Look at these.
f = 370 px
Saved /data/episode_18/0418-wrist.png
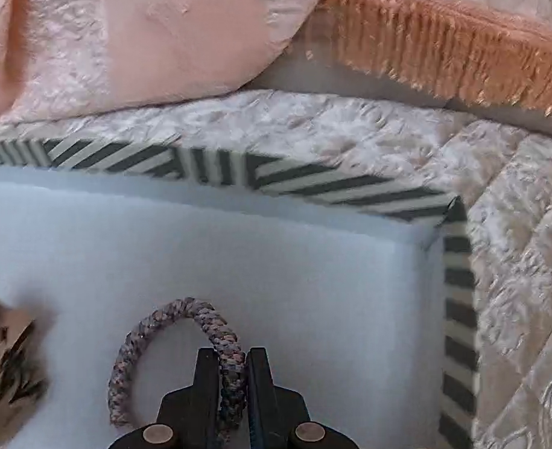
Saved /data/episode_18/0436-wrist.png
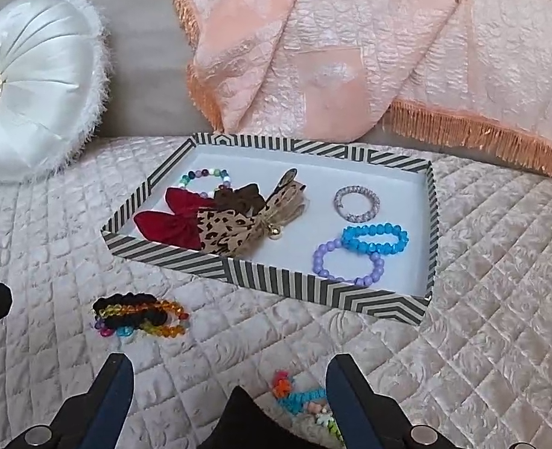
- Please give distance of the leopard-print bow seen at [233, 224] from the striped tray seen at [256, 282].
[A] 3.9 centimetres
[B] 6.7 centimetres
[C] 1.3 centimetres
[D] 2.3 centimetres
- B
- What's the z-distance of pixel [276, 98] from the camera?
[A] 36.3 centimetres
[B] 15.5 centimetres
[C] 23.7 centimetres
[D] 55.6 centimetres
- D
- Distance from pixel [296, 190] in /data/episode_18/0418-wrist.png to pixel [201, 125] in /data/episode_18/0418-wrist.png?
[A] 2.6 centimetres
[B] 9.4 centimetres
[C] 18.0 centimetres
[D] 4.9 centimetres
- B
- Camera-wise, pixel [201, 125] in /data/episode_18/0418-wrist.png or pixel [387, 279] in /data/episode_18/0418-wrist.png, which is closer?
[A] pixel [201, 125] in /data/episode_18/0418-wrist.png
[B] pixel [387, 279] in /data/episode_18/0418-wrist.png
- B
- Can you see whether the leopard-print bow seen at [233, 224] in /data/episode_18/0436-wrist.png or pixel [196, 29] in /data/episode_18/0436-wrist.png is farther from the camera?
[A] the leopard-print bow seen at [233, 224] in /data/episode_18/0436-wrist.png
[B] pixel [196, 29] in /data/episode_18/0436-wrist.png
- B
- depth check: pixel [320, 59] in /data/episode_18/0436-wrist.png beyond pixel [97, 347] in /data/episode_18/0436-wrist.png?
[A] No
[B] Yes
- B
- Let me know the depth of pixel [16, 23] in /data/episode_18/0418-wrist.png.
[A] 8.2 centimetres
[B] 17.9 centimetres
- B
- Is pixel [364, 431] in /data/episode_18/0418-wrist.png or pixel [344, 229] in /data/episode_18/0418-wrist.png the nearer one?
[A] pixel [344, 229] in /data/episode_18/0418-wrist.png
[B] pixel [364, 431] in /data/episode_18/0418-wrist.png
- B
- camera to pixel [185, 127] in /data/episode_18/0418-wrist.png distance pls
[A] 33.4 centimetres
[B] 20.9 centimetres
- B
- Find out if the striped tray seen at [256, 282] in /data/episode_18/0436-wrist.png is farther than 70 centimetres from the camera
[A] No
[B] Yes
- A
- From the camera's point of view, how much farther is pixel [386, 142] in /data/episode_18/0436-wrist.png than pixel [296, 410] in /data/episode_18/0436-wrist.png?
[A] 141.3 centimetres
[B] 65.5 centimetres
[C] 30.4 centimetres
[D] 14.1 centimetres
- C
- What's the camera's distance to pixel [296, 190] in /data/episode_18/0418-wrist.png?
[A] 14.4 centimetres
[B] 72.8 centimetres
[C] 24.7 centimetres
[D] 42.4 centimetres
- A
